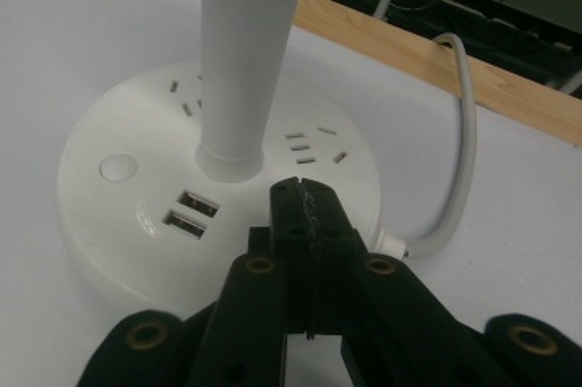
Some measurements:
**Question:** Would you mind estimating how wide the round button is?
**Answer:** 12 millimeters

**Question:** Taking depth into account, what's the distance between the round button at pixel [119, 167] and the stem at pixel [240, 78]?
(A) 63 millimeters (B) 206 millimeters (C) 114 millimeters
**Answer:** A

